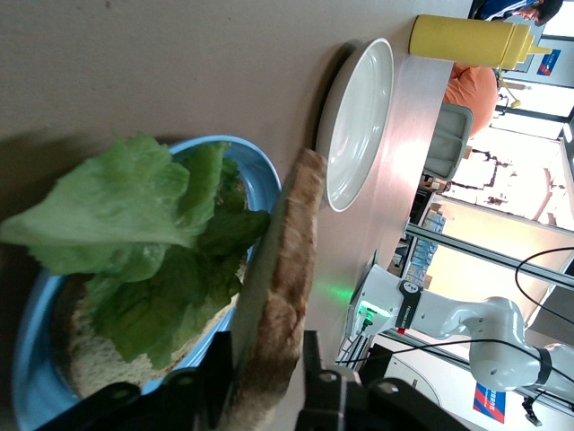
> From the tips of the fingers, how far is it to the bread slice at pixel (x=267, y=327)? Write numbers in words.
Five centimetres
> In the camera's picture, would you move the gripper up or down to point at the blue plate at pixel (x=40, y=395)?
Down
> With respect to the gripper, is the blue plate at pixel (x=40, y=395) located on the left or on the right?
Left
